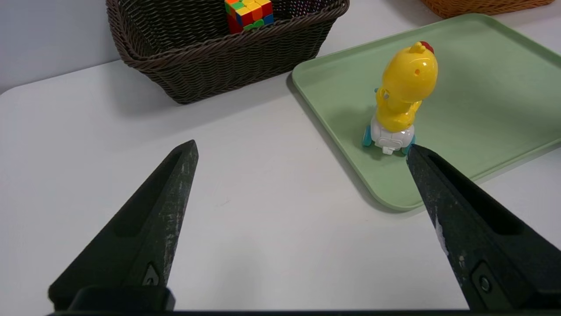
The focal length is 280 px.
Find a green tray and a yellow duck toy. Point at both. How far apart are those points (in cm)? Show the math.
Green tray: at (488, 121), depth: about 35.8 cm
Yellow duck toy: at (410, 76), depth: about 25.8 cm
Offset in the image plane: about 15.0 cm
Depth offset = 35.8 - 25.8 = 10.0 cm
Distance = sqrt(offset in the image plane^2 + depth offset^2) = sqrt(15.0^2 + 10.0^2) = 18.0 cm
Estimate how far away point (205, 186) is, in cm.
32.4
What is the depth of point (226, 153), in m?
0.350
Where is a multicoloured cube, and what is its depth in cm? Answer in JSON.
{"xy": [250, 12], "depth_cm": 41.4}
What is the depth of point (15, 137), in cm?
38.3
